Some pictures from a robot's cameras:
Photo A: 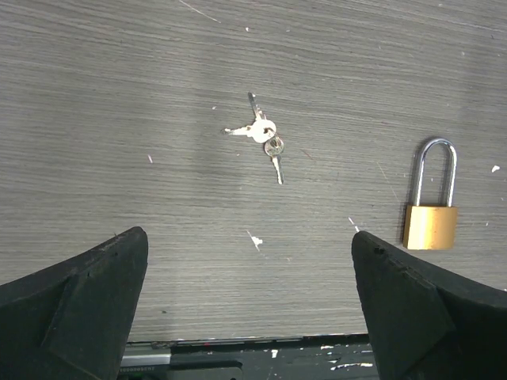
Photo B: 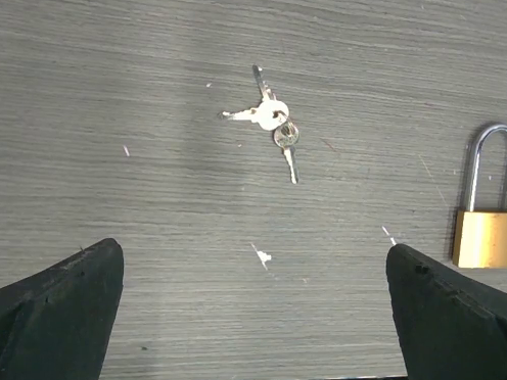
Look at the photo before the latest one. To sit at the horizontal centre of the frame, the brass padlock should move left.
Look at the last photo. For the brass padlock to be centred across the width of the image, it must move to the left.
